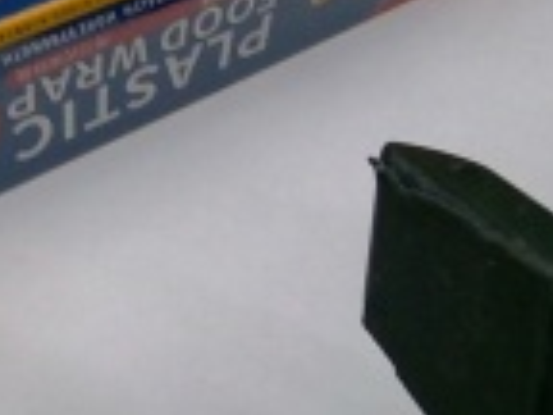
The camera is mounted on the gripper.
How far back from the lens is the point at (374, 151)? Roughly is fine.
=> 0.25 m
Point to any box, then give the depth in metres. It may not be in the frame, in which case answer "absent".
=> (24, 9), 0.18 m
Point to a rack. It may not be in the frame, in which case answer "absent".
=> absent
